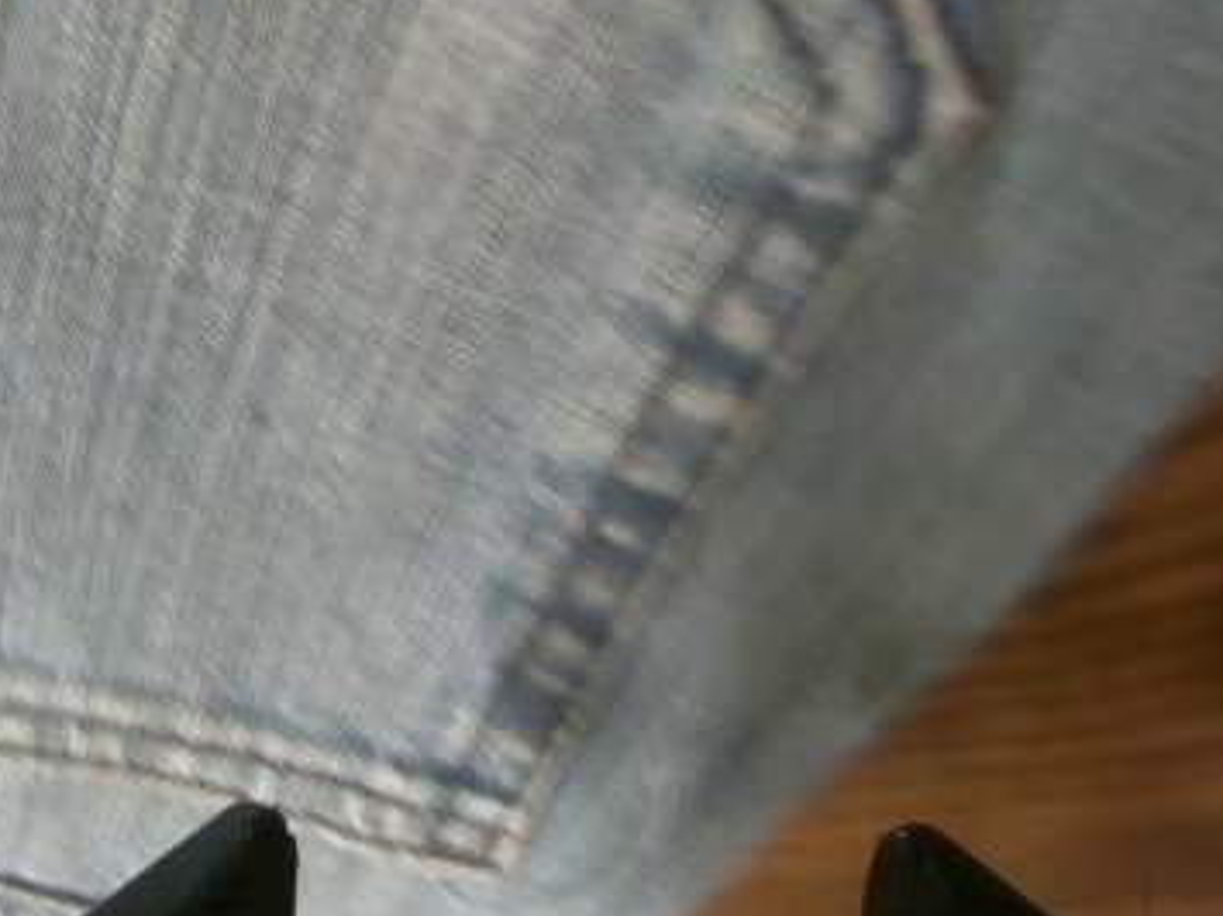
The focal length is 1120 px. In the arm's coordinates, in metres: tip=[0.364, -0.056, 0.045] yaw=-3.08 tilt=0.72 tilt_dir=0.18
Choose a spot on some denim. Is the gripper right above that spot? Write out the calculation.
Denim: pixel (428, 301)
Spot straight below the gripper: (853, 616)
Error right in the image ≈ -0.052 m
Error up in the image ≈ 0.027 m
Image right, in the arm's axes = (cos(yaw), sin(yaw)) = (cos(-3.08), sin(-3.08)) = (-0.998, -0.062)
Image up, in the arm's axes = (-sin(yaw), cos(yaw)) = (0.062, -0.998)
Move = error right × image right + error up × image up = -0.052 × (-0.998, -0.062) + 0.027 × (0.062, -0.998) = (0.054, -0.024) m
Target = tip + move = (0.364, -0.056) + (0.054, -0.024) = (0.418, -0.080) m
Distance to move = √(0.054² + (-0.024)²) = 0.059 m
Lined up (within 0.02 m)? 0.059 ≥ 0.02, so no
